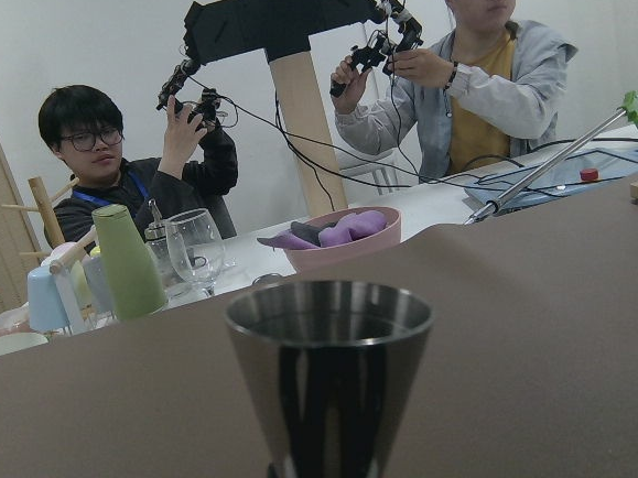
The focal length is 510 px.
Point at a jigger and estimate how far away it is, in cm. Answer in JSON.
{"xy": [327, 350], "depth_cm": 12.0}
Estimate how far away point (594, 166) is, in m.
0.981
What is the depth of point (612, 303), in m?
0.398
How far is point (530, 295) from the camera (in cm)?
44.3
